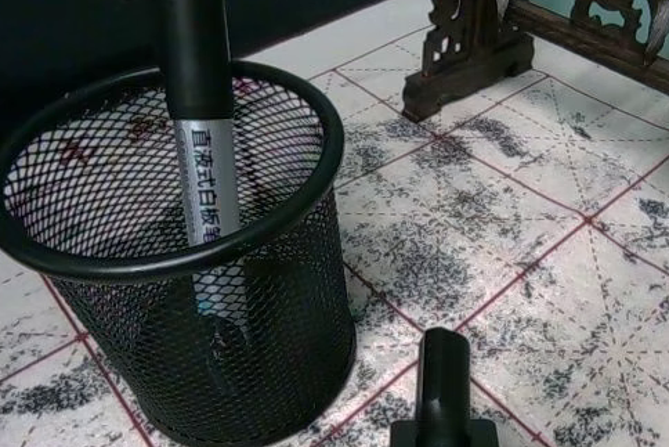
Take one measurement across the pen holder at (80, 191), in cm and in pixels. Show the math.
Real size: about 12.6 cm
Opposite edges: (89, 87), (343, 382)
Size in the image = sqrt((343 - 89)^2 + (382 - 87)^2) = 389 px
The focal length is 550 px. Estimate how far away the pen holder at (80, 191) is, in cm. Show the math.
Depth = focal length * real size / size in the image = 550 * 12.6 / 389 = 17.8 cm
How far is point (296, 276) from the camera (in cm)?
14.7
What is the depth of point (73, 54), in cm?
35.6
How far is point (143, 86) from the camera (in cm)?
17.2
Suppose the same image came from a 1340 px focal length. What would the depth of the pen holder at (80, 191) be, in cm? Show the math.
Depth = focal length * real size / size in the image = 1340 * 12.6 / 389 = 43.4 cm
